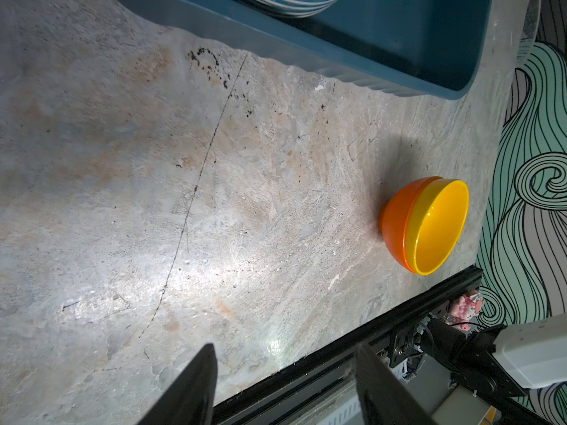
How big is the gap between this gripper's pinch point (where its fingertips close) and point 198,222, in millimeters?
127

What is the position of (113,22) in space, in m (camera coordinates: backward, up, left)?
(-0.143, 0.104, 0.100)

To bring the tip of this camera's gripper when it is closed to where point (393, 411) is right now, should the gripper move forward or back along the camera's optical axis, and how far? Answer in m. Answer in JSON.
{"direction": "back", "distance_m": 0.031}

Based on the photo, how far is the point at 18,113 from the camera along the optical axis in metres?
0.128

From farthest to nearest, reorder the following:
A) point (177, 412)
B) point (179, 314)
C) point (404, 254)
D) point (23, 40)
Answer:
point (404, 254), point (179, 314), point (23, 40), point (177, 412)

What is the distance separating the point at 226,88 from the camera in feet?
0.605

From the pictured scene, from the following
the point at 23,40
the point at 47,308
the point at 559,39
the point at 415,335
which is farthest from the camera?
the point at 559,39

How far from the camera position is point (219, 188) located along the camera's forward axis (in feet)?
0.640

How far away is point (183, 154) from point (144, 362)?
15.4 cm

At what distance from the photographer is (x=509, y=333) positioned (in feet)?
1.026

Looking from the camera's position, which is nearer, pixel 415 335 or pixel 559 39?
pixel 415 335

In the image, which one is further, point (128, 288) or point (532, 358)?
point (532, 358)

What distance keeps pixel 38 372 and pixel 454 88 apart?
0.407m

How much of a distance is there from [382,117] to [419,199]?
0.342ft

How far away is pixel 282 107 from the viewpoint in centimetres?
21.4

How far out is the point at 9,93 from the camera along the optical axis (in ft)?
0.411

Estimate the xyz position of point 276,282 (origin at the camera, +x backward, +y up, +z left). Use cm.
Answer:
(-24.5, -6.8, 0.7)

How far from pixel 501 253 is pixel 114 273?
31.17 inches

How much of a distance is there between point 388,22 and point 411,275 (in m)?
0.343

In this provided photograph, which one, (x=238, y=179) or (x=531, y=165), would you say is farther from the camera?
(x=531, y=165)

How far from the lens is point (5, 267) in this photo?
5.30 inches

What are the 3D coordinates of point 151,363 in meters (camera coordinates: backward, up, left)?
(-0.188, -0.112, 0.105)

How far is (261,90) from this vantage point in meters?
0.201

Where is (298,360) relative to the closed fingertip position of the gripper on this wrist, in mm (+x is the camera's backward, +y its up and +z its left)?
(-190, -114, -18)

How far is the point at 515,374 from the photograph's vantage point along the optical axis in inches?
11.32

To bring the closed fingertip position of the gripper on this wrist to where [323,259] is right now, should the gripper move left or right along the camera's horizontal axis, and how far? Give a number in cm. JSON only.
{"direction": "right", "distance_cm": 4.7}

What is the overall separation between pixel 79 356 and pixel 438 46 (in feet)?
1.414
